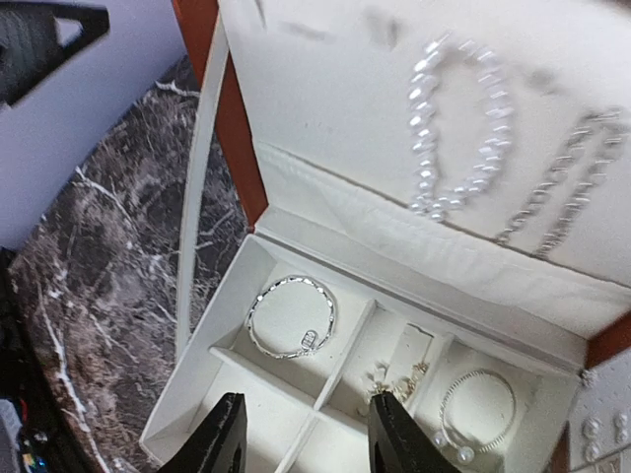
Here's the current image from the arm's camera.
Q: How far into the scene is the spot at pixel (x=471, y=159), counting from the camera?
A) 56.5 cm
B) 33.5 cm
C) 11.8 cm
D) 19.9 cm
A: C)
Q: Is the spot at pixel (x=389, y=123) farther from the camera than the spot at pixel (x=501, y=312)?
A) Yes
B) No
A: B)
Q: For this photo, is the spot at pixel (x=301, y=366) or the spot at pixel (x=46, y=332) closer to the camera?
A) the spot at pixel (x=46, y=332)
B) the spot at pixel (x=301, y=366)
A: B)
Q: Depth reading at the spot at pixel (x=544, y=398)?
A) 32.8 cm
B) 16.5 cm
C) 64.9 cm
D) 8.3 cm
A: B)
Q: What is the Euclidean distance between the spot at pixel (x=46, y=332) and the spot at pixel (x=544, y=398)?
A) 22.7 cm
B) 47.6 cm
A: B)
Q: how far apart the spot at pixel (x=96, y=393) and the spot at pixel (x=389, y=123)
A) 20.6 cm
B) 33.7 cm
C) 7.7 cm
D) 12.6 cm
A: B)
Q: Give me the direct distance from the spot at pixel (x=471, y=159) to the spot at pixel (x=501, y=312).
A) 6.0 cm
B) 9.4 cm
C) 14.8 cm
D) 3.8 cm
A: B)
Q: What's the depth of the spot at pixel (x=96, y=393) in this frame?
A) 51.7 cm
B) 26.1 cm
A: B)
